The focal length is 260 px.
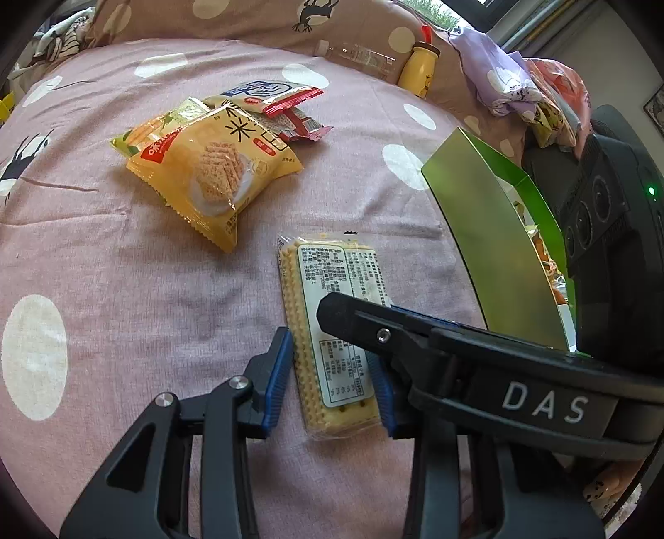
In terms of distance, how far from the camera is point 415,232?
8.05 inches

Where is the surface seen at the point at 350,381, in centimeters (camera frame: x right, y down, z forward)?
(0.8, 5.1, 11.0)

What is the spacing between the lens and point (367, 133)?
9.75 inches

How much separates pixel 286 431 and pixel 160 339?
74 millimetres

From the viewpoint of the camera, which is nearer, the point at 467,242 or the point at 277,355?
the point at 277,355

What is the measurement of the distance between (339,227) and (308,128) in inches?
3.89

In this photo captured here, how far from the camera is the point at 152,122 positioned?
116 mm

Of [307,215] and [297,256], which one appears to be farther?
[307,215]

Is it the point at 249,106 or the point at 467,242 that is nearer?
the point at 249,106

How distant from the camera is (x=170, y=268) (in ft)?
0.38

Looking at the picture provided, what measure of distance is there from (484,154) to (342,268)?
0.814 ft

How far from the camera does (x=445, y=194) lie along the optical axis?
0.23 meters

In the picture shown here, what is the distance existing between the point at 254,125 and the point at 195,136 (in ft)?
0.14

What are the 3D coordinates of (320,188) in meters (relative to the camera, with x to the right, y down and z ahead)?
(-0.009, -0.062, 0.183)

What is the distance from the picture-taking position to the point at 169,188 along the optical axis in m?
0.11

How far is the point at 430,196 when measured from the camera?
24.4cm

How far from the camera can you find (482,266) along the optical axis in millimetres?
198

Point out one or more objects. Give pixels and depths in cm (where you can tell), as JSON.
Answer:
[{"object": "yellow cracker bag", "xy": [211, 174], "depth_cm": 11.3}, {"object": "yellow bottle", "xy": [419, 72], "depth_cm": 39.5}, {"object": "clear-wrapped cracker pack", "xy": [324, 265]}, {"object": "open green box", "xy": [490, 248], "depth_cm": 19.0}]
